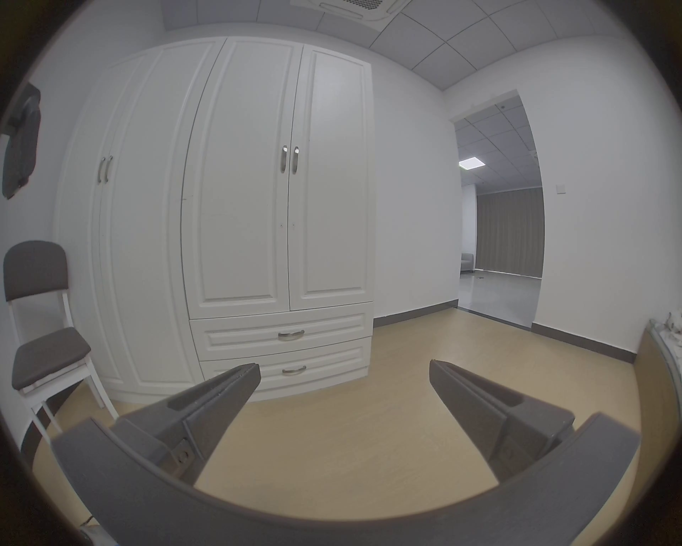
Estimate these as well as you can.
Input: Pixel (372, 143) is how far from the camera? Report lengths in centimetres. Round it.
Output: Around 75 centimetres.
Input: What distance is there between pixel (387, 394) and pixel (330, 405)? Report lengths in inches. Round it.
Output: About 11 inches apart.
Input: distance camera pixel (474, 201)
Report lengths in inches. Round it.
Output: Somewhere near 175 inches.
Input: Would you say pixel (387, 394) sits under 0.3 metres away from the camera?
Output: no
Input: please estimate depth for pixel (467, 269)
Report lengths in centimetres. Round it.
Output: Pixel (467, 269) sits about 488 centimetres away.
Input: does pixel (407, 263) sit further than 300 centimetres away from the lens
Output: no
